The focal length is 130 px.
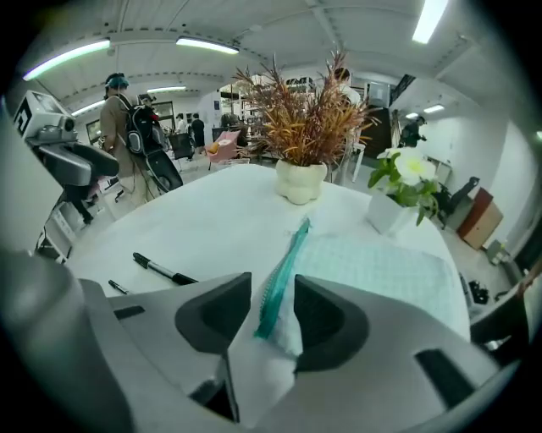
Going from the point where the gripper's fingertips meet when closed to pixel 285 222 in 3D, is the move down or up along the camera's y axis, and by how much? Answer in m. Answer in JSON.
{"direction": "up", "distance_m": 0.038}

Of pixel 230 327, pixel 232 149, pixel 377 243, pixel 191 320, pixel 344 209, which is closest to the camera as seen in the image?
pixel 191 320

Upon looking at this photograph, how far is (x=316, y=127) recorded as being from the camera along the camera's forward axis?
0.529 ft

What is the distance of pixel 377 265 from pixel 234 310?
0.608 feet

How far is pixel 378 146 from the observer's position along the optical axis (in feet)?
10.400

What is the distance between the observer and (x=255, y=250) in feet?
0.563

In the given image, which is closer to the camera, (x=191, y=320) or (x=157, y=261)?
(x=191, y=320)

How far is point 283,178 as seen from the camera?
25.3 cm

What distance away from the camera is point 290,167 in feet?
0.734

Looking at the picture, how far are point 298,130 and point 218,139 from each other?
3.285m

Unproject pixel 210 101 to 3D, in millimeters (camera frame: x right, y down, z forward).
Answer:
(-2256, -4090, 3465)

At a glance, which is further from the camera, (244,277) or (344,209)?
(344,209)

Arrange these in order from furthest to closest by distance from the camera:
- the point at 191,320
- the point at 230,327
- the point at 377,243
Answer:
the point at 377,243 → the point at 230,327 → the point at 191,320

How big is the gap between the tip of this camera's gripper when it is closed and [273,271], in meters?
0.044

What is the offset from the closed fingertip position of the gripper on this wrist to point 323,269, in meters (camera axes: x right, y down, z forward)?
(0.070, 0.016, 0.040)

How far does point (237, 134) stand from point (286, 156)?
2967mm

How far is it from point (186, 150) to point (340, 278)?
11.694 ft

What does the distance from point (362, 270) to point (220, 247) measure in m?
0.198

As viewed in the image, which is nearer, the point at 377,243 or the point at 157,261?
the point at 157,261

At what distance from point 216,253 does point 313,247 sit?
137 mm

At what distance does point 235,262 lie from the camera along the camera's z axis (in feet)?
0.511

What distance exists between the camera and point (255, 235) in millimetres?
194

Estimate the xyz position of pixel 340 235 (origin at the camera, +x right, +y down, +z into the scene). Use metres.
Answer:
(0.110, 0.035, 0.192)

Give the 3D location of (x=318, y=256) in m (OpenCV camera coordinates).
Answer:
(0.061, 0.058, 0.163)

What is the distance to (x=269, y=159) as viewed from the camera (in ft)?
10.906

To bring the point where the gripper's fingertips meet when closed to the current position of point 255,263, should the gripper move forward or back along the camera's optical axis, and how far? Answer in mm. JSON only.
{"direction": "forward", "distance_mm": 49}

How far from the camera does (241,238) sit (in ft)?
0.617
